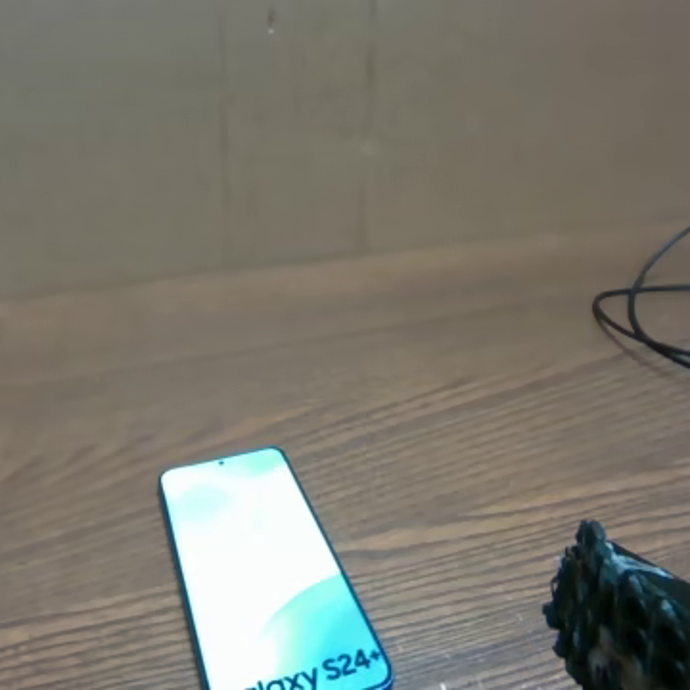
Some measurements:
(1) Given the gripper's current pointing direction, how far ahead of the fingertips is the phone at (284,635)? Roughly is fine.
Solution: 11 cm
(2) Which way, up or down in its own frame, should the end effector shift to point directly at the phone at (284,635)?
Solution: down
